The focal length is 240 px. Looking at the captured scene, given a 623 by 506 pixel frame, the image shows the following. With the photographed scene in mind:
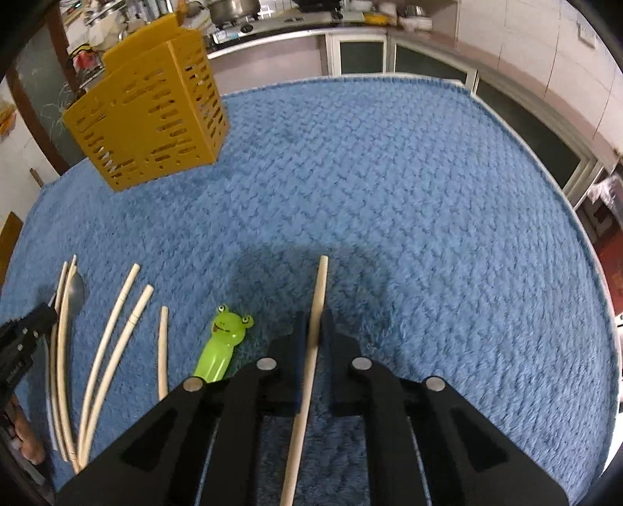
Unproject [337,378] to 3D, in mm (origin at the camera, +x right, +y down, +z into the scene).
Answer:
(8, 40, 70)

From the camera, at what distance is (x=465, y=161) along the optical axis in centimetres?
18.1

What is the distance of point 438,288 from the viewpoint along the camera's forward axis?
0.127 meters

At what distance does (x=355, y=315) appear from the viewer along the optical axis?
0.125 m

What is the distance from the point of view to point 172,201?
186mm

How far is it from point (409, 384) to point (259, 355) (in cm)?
8.0

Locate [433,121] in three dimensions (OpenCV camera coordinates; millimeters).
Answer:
(140, -155, 219)

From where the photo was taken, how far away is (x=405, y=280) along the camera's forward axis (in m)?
0.132

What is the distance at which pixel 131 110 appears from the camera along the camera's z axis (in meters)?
0.136

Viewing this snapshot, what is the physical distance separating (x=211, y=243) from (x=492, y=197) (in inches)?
9.00

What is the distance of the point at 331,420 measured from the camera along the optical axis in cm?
9.9

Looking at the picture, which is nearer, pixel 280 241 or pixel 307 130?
pixel 280 241

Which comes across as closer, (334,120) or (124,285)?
(124,285)

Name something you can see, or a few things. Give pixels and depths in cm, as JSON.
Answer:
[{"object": "green frog fork", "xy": [224, 339], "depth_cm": 11.3}]

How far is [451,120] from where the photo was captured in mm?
221

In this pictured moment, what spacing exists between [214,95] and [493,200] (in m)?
0.286

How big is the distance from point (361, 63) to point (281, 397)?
1.315 m

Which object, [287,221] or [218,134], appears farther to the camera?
[218,134]
